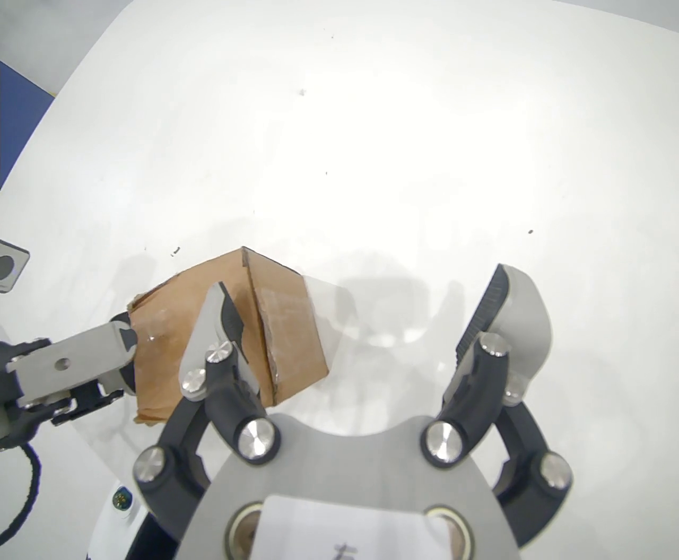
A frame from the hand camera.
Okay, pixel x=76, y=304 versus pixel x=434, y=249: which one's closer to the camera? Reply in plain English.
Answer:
The nearer one is pixel x=434, y=249.
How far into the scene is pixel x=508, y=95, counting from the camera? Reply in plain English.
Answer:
The depth is 21.2 cm.
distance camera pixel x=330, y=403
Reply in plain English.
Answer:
The camera is 18.3 cm from pixel x=330, y=403.
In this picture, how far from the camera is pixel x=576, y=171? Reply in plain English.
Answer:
Estimated at 18.5 cm.
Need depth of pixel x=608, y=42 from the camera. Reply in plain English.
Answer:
Pixel x=608, y=42 sits about 20.3 cm away.
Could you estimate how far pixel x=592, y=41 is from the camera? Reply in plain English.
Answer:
Depth: 20.7 cm.
